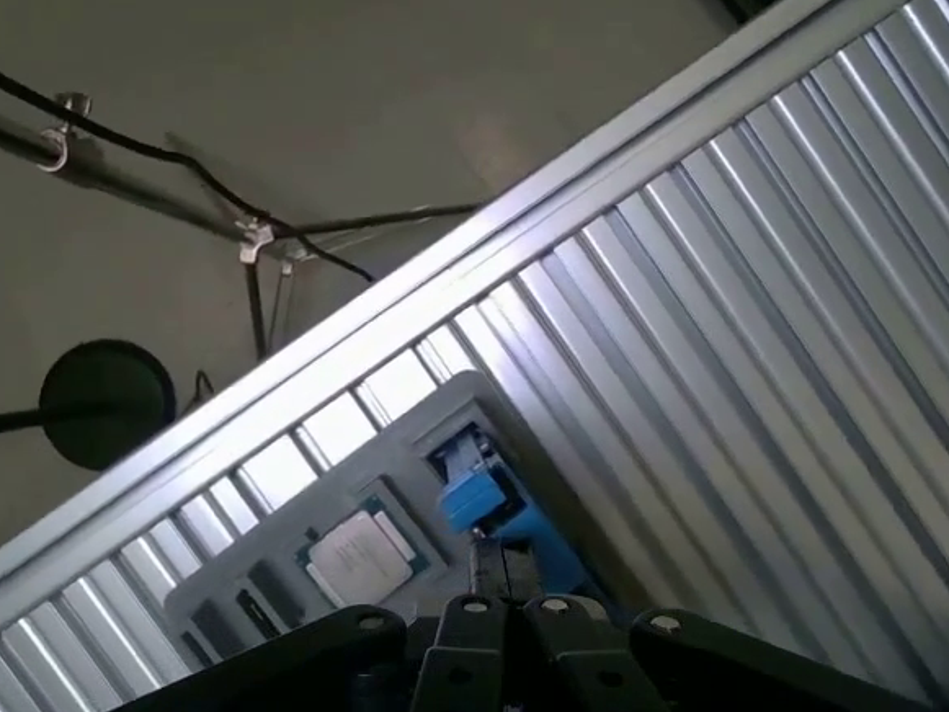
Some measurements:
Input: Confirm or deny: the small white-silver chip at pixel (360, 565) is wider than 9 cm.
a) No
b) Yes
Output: a
